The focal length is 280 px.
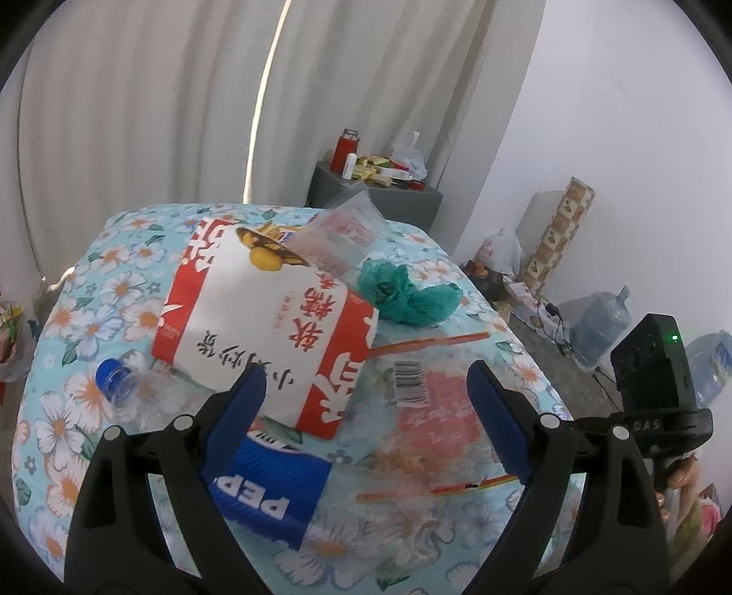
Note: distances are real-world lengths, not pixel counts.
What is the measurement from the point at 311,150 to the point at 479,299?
0.918 meters

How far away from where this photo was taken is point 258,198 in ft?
3.370

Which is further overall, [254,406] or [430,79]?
[430,79]

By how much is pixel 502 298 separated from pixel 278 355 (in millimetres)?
1367

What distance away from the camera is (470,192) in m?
1.291

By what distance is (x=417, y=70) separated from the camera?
1062 millimetres

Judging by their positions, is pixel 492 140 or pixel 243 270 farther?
pixel 492 140

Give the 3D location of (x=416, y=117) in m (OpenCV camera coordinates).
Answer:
(0.247, -0.907, 1.253)

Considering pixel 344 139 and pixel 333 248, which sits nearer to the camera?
pixel 333 248

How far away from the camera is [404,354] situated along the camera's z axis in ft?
0.941

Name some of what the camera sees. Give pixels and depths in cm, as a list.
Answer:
- Pepsi bottle (270, 492): 10.4 cm
- red-and-white carton (270, 321): 20.5 cm

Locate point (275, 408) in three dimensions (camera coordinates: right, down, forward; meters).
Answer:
(-0.070, 0.088, 0.190)

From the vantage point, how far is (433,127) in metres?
1.346

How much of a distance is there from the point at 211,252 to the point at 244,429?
0.165m

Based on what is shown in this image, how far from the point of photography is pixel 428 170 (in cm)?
149.6

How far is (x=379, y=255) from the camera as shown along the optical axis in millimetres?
426

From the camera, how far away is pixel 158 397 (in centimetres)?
16.8

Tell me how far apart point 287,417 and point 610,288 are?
1.746m
